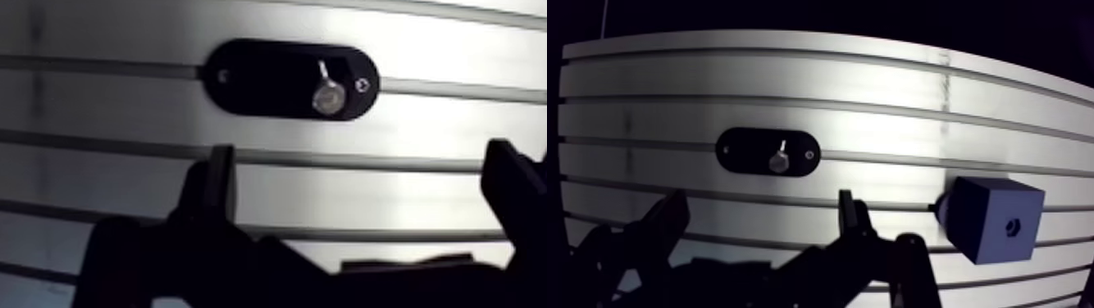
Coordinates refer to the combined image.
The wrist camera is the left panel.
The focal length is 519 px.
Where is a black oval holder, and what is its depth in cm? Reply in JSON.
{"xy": [269, 80], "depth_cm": 30.1}
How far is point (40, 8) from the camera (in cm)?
30.3
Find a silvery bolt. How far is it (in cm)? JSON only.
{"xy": [327, 96], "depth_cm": 26.3}
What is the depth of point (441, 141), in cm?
32.0
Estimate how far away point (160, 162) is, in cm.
31.7
